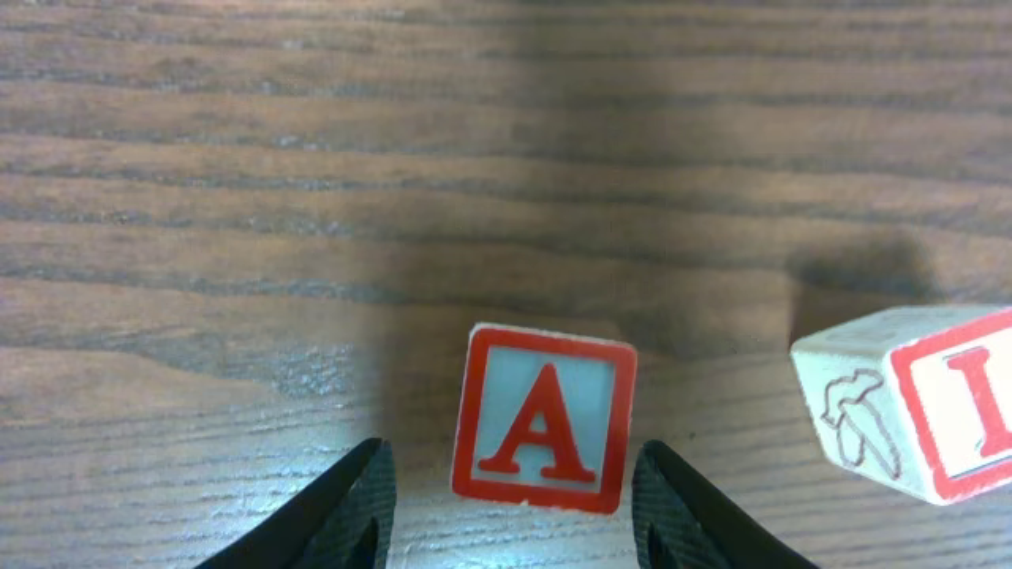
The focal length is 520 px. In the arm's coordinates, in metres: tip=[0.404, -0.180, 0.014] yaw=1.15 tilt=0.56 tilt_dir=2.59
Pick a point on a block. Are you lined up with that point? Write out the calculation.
Block: at (549, 381)
Where the gripper would land: (504, 466)
Offset right in the image ≈ 0.007 m
Offset up in the image ≈ 0.017 m
Image right, in the arm's axes = (cos(yaw), sin(yaw)) = (cos(1.15), sin(1.15)) = (0.408, 0.913)
Image up, in the arm's axes = (-sin(yaw), cos(yaw)) = (-0.913, 0.408)
Move = offset right × image right + offset up × image up = 0.007 × (0.408, 0.913) + 0.017 × (-0.913, 0.408) = (-0.013, 0.013) m
Goal = tip + move = (0.404, -0.180) + (-0.013, 0.013) = (0.391, -0.167) m
Distance to move = √((-0.013)² + 0.013²) = 0.018 m
Lined up (within 0.02 m)? 0.018 < 0.02, so yes
